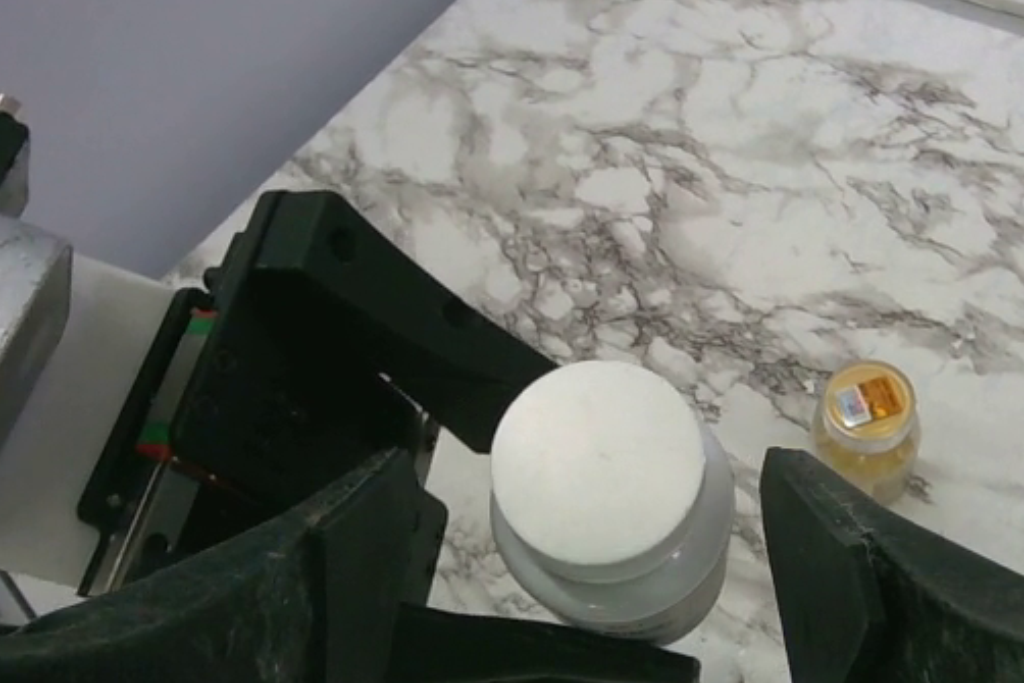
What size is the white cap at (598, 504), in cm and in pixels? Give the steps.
Actual size ≈ 3.9 cm
Opposite edges: (598, 361), (598, 582)
Size in the image = 582 - 361 = 221 px
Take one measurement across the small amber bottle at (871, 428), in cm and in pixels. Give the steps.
Actual size ≈ 5.1 cm
Opposite edges: (815, 409), (919, 446)
Size in the image = sqrt((919 - 815)^2 + (446 - 409)^2) = 110 px
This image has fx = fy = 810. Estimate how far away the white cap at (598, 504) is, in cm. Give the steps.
Depth = focal length * actual size / size in the image = 810 * 3.9 / 221 = 14.3 cm
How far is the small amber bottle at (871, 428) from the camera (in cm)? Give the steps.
Depth = focal length * actual size / size in the image = 810 * 5.1 / 110 = 37.6 cm
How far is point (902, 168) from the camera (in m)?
0.518
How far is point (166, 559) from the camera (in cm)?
14.9
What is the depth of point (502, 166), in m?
0.595
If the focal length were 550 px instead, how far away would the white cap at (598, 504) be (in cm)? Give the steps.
Depth = focal length * actual size / size in the image = 550 * 3.9 / 221 = 9.7 cm
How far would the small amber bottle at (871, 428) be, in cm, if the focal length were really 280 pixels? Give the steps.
Depth = focal length * actual size / size in the image = 280 * 5.1 / 110 = 13.0 cm
